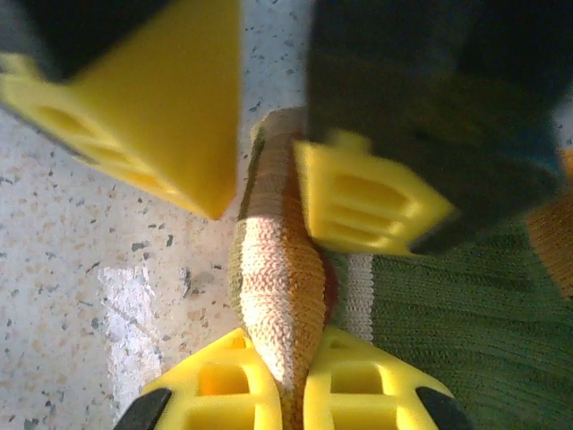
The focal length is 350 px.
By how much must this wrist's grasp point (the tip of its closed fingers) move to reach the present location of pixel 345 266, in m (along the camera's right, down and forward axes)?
(0.017, -0.020, 0.018)

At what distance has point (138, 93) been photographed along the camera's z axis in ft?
0.188

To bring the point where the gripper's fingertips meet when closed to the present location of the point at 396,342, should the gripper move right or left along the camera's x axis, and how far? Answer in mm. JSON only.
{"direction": "right", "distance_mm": 32}

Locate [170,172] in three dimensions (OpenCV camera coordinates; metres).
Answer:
(-0.024, -0.010, 0.072)

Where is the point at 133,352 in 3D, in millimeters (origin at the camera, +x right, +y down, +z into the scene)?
(-47, 41, 106)

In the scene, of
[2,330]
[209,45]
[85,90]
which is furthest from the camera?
[2,330]

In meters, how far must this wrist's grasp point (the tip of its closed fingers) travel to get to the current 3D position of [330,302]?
0.017

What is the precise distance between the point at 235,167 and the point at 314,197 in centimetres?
5.5

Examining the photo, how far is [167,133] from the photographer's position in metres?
0.068

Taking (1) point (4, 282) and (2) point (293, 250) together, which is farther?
(1) point (4, 282)

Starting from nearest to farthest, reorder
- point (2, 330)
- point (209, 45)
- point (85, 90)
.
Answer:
point (85, 90) < point (209, 45) < point (2, 330)

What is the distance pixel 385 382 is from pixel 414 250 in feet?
0.083

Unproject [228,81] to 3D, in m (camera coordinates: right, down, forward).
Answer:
(-0.014, -0.033, 0.084)

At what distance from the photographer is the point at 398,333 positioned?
110 mm

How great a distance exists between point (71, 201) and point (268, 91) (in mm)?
83

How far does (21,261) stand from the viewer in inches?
4.56

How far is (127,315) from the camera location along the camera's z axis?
110mm

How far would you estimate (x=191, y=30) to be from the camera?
0.215ft

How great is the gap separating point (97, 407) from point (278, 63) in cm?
13.5

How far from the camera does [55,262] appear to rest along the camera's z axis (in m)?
0.115

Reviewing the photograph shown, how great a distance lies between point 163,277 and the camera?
11.4 centimetres

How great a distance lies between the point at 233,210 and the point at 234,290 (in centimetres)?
4.4

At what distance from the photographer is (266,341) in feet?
0.244

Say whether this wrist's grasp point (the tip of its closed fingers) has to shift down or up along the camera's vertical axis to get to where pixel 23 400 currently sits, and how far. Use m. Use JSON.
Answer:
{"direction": "down", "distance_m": 0.019}

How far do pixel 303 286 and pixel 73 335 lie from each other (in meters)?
0.078

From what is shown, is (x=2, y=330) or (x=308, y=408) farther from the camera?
(x=2, y=330)

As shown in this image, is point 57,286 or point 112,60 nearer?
point 112,60
